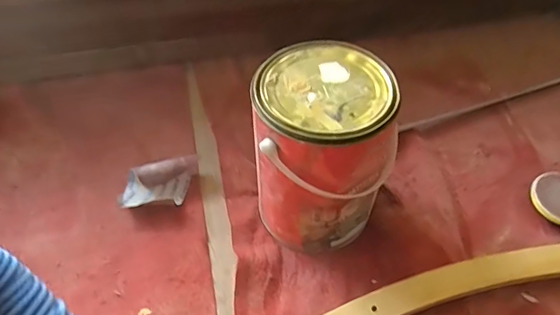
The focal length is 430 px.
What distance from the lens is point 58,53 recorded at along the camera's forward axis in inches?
32.45

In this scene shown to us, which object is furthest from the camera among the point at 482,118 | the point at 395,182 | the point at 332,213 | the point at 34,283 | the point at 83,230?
the point at 482,118

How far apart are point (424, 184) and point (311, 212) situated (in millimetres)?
257

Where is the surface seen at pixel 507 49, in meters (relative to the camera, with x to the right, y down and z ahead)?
(0.533, -0.253, 1.011)

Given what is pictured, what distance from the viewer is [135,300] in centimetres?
59.0

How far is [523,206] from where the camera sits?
693mm

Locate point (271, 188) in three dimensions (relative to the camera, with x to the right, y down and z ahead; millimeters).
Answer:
(-11, 42, 582)

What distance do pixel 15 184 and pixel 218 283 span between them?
38.9 cm

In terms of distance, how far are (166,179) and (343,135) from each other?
0.339 metres

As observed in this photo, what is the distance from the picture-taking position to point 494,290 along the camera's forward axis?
1.971 feet

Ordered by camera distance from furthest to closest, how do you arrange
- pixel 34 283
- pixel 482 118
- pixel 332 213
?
pixel 482 118
pixel 332 213
pixel 34 283

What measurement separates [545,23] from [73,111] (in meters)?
1.154

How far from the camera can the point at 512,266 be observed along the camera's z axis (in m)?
0.583

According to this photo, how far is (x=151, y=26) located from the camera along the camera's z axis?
802 millimetres

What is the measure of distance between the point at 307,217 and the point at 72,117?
0.478 meters

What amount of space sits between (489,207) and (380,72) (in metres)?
0.331

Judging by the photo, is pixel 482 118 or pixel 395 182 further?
pixel 482 118

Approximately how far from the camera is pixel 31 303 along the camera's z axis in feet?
1.092

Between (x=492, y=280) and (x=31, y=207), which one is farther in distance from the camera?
(x=31, y=207)

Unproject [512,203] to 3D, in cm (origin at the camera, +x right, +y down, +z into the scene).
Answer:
(37.8, 7.4, 70.1)

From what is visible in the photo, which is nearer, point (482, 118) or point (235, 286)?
point (235, 286)

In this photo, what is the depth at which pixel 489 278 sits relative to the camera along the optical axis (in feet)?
1.893

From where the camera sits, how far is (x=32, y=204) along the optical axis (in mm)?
693
